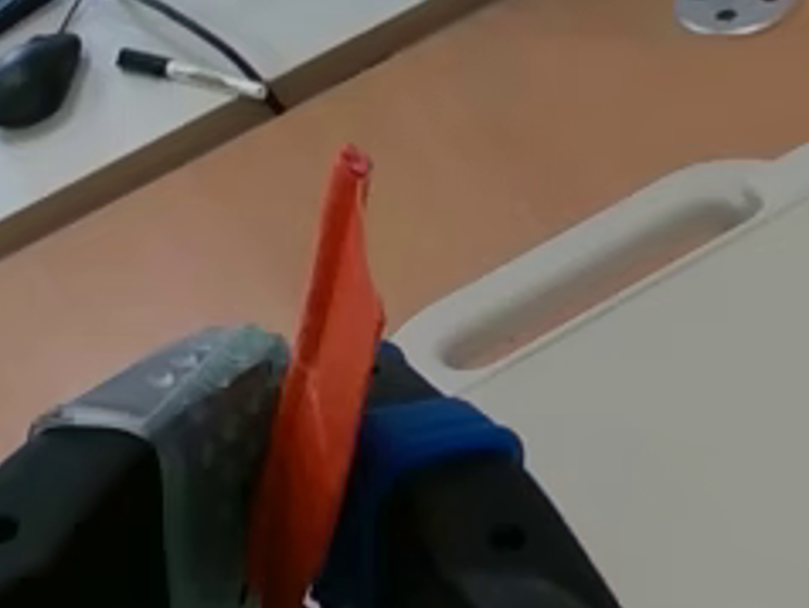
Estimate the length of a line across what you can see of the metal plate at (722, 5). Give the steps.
Actual size ≈ 7.3 cm
Edges: (678, 0), (797, 0)
Apparent size = 797 − 678 = 119 px
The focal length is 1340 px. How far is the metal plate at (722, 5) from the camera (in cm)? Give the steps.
Distance = focal length × actual size / apparent size = 1340 × 7.3 / 119 = 82.2 cm
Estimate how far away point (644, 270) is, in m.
0.386
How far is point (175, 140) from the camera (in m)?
0.871
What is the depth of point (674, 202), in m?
0.402
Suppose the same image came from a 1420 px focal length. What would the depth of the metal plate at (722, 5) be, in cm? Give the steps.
Distance = focal length × actual size / apparent size = 1420 × 7.3 / 119 = 87.1 cm
